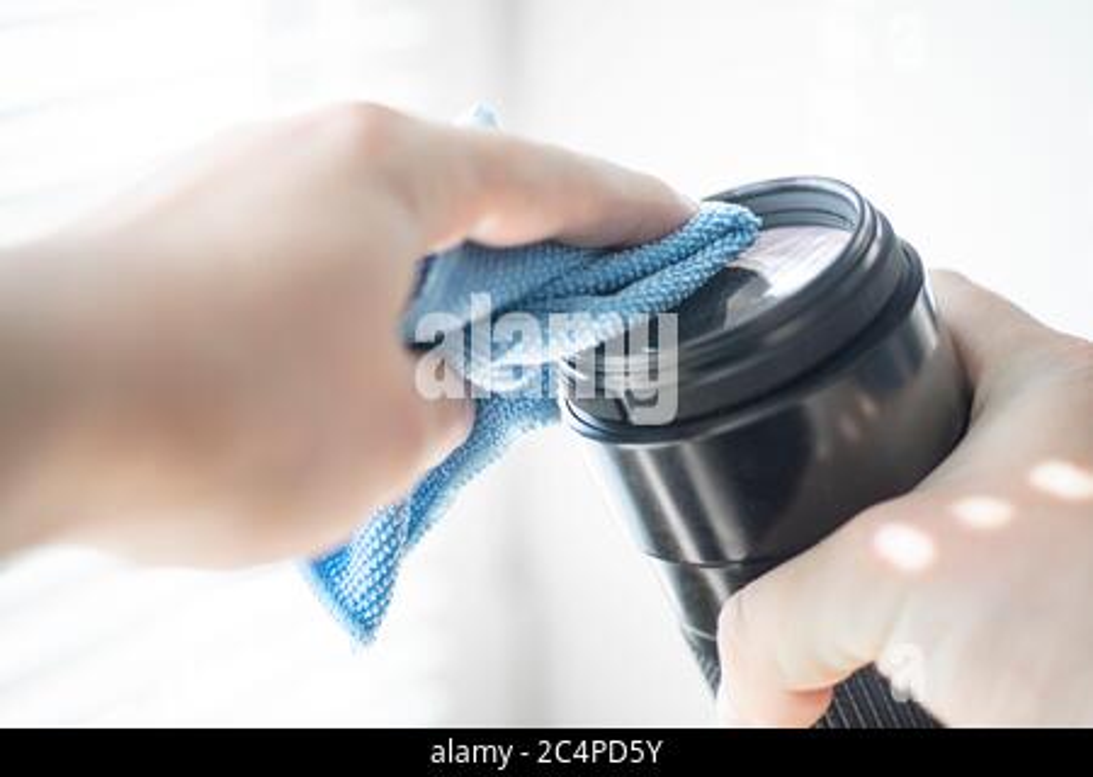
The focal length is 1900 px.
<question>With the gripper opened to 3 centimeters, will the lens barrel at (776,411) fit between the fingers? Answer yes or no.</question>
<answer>no</answer>
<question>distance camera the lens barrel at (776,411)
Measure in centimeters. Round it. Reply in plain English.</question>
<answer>As far as I can tell, the lens barrel at (776,411) is 39 centimeters from the camera.</answer>
